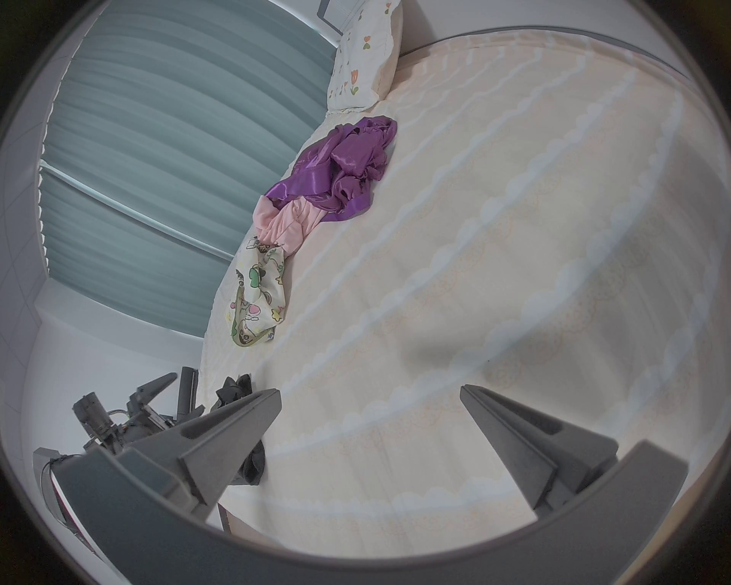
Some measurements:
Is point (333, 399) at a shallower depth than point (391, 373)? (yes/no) No.
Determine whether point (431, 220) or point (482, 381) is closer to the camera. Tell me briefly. Going with point (482, 381).
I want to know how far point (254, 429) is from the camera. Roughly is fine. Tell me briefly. The camera is 7 centimeters from point (254, 429).
